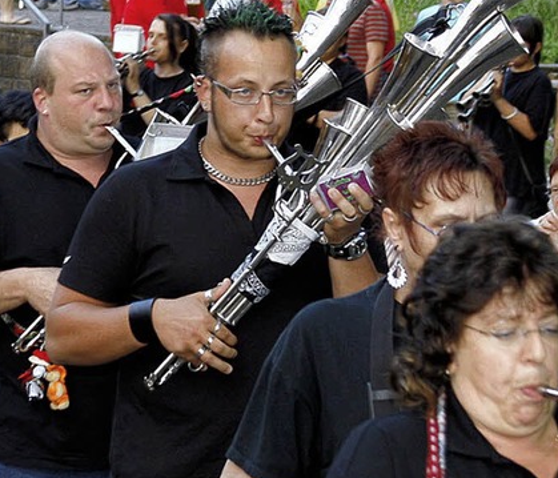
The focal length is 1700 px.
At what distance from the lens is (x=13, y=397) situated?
15.9ft

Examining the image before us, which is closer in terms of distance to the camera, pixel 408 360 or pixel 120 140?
pixel 408 360

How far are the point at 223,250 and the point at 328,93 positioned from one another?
28.2 inches

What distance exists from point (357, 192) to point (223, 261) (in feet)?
1.85

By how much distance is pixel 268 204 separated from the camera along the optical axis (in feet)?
13.9

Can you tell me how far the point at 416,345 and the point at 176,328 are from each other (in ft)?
4.25

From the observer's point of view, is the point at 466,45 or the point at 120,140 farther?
the point at 120,140

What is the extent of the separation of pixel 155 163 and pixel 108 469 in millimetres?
1025

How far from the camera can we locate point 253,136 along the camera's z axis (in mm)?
4193

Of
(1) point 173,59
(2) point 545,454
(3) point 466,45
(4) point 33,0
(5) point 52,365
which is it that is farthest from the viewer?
(4) point 33,0

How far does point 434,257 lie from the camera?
9.17 feet

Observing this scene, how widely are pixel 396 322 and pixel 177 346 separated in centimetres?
82

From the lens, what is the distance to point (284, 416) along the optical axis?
3429 mm

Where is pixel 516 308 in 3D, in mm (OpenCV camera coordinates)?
(378, 110, 2702)

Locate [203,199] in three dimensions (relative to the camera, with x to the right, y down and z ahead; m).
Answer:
(-0.19, -0.10, 4.22)

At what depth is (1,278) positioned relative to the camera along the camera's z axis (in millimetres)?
4774

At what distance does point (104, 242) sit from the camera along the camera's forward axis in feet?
13.7

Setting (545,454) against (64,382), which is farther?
(64,382)

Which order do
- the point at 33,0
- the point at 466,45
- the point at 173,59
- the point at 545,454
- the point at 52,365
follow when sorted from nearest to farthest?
the point at 545,454, the point at 466,45, the point at 52,365, the point at 173,59, the point at 33,0

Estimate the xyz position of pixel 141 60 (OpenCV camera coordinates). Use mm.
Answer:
(-696, -905, 8666)

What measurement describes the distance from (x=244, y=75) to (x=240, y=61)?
4 centimetres

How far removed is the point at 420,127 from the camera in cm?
339

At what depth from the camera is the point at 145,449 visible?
13.6 feet
